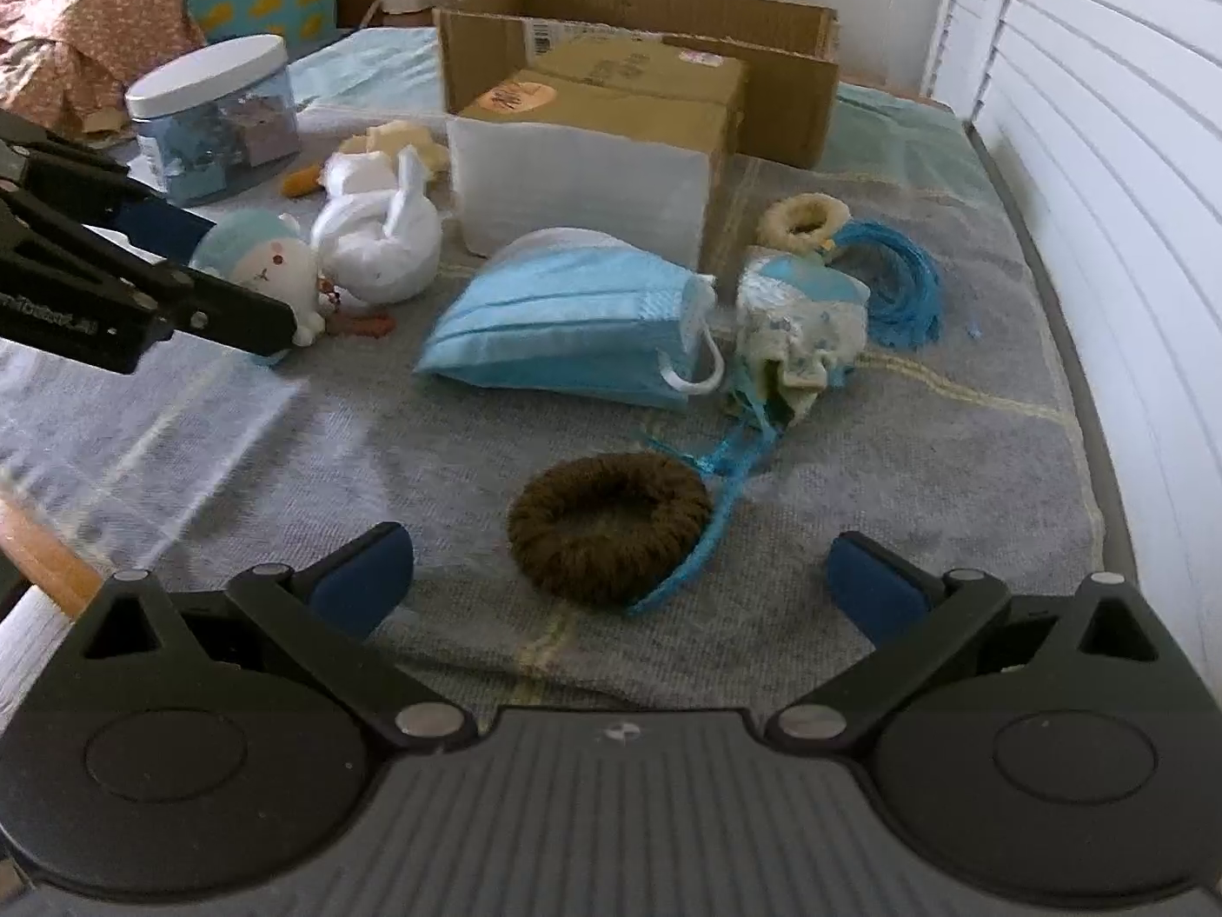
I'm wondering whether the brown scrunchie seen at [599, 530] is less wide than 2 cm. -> No
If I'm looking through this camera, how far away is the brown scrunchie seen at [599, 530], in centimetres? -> 15.4 cm, roughly.
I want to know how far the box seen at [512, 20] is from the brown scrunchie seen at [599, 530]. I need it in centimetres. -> My estimate is 28.5 cm.
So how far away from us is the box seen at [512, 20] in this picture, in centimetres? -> Around 30.9 cm.
